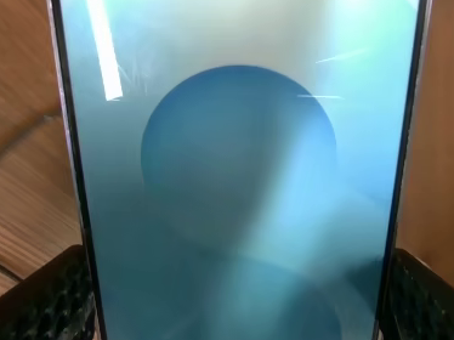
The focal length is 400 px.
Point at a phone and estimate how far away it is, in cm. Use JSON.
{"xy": [239, 21], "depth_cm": 7.2}
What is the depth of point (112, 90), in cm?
7.6
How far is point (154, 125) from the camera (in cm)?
7.8
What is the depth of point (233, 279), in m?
0.09
